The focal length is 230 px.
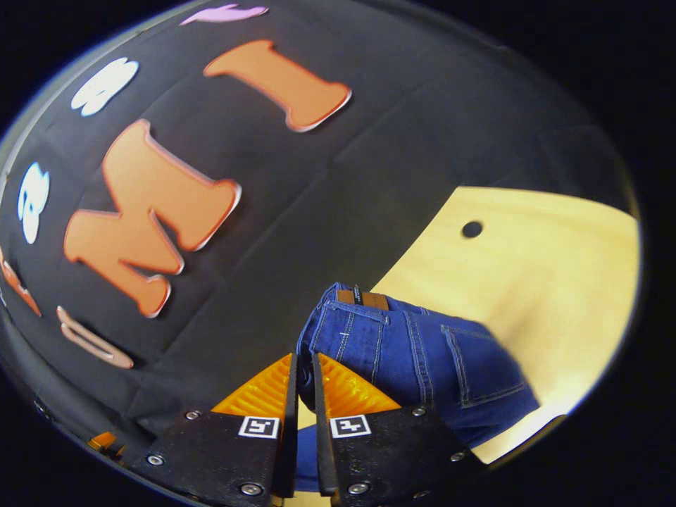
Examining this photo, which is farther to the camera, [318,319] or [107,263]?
[107,263]

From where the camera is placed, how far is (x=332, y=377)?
10.6 cm

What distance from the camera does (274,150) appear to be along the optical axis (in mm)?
358

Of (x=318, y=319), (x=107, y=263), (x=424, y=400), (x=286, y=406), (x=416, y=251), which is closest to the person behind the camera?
(x=286, y=406)

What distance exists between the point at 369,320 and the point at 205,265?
1.082ft

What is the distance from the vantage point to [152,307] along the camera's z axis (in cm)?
33.1

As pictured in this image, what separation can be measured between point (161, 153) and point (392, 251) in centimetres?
55.1

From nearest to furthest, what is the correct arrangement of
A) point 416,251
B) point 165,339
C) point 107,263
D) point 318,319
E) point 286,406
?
1. point 286,406
2. point 318,319
3. point 107,263
4. point 165,339
5. point 416,251

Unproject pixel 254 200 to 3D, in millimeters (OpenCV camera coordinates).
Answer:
(-144, -108, 368)

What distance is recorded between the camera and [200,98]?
0.25 meters

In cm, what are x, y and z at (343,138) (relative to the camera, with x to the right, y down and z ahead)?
(2.2, -26.3, 40.4)

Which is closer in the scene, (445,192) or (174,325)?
(174,325)

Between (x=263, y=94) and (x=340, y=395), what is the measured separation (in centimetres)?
49.0

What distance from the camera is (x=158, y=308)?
337mm

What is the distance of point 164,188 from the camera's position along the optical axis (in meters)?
0.28

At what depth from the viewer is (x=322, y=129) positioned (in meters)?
0.38

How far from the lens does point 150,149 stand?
0.795ft

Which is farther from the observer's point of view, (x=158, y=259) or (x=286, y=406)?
(x=158, y=259)

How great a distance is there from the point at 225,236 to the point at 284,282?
0.16 m

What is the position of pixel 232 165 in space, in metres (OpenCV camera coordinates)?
(-0.173, -0.174, 0.330)

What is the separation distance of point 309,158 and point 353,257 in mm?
253

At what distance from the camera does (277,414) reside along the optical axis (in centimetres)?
6.8

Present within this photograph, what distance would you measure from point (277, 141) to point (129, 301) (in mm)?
467
